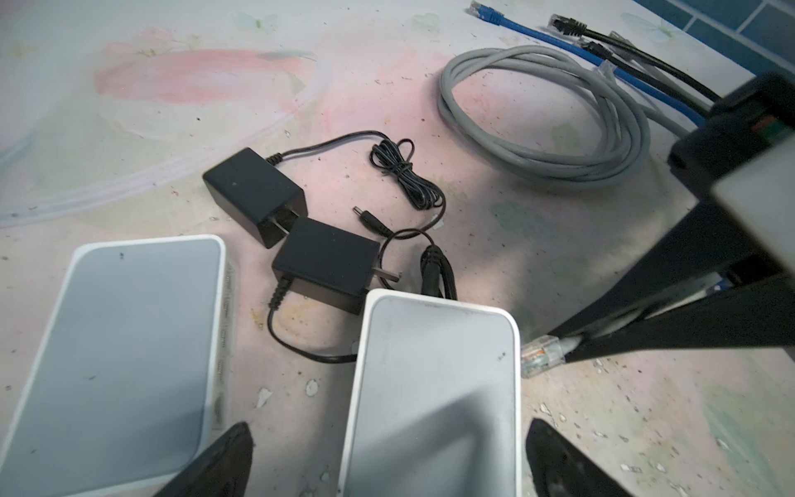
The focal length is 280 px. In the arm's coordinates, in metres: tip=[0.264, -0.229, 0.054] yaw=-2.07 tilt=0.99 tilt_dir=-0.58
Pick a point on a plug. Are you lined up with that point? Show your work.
Plug: pixel (543, 355)
Where the gripper would land if lowered vertically: (379, 434)
Offset right in the picture ≈ 0.073 m
Offset up in the picture ≈ 0.029 m
Picture right, in the arm's axes = (cos(yaw), sin(yaw)) = (cos(-2.07), sin(-2.07)) = (-0.479, -0.878)
Picture up, in the arm's axes = (-sin(yaw), cos(yaw)) = (0.878, -0.479)
Move = offset right * picture right + offset up * picture up = 0.073 * (-0.479, -0.878) + 0.029 * (0.878, -0.479) = (-0.010, -0.078) m
Goal = tip + move = (0.264, -0.229) + (-0.010, -0.078) = (0.254, -0.307) m
Distance to move = sqrt((-0.010)^2 + (-0.078)^2) = 0.079 m
Lined up (within 0.02 m)? 0.079 >= 0.02, so no
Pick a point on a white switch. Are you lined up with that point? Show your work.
White switch: pixel (434, 387)
Where the gripper would land if lowered vertically: (379, 434)
Offset right in the picture ≈ 0.022 m
Offset up in the picture ≈ 0.016 m
Picture right, in the arm's axes = (cos(yaw), sin(yaw)) = (cos(-2.07), sin(-2.07)) = (-0.479, -0.878)
Picture up, in the arm's axes = (-sin(yaw), cos(yaw)) = (0.878, -0.479)
Move = offset right * picture right + offset up * picture up = 0.022 * (-0.479, -0.878) + 0.016 * (0.878, -0.479) = (0.004, -0.027) m
Goal = tip + move = (0.264, -0.229) + (0.004, -0.027) = (0.268, -0.256) m
Distance to move = sqrt(0.004^2 + (-0.027)^2) = 0.027 m
Lined up (within 0.02 m)? 0.027 >= 0.02, so no
